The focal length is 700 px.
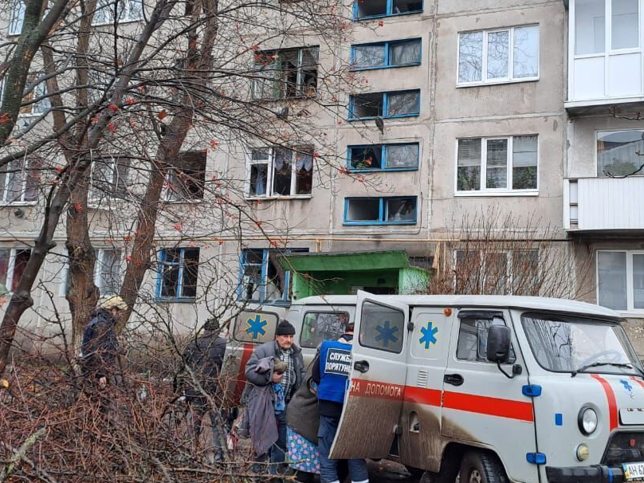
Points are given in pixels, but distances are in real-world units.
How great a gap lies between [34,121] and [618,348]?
24.6ft

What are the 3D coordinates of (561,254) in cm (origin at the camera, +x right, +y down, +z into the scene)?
(580, 32, 1673)

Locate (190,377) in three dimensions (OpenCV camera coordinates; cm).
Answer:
(-119, 123, 656)

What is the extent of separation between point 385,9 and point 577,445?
17284 millimetres

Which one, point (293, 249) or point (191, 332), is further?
point (293, 249)

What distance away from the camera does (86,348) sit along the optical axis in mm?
6713

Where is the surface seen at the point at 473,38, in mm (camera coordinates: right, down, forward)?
(4266, -5705, 19335)

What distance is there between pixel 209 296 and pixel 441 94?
836 cm

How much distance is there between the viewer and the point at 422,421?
732 cm

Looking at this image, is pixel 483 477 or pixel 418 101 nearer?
pixel 483 477

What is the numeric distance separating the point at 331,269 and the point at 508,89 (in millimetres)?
6942

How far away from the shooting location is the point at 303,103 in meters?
11.7

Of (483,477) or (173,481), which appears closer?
(173,481)

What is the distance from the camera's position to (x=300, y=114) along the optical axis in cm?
982

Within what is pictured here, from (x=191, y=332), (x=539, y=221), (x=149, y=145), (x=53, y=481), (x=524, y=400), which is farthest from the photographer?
(x=539, y=221)

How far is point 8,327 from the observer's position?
752 cm

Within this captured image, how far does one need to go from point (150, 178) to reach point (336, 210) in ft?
34.2

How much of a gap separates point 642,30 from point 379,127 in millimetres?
7085

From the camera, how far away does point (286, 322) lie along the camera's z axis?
7.57 m

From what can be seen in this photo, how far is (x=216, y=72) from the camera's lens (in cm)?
874

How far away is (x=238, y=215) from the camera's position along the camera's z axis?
324 inches

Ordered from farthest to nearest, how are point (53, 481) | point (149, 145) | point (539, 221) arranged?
point (539, 221)
point (149, 145)
point (53, 481)

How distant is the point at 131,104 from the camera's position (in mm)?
8030
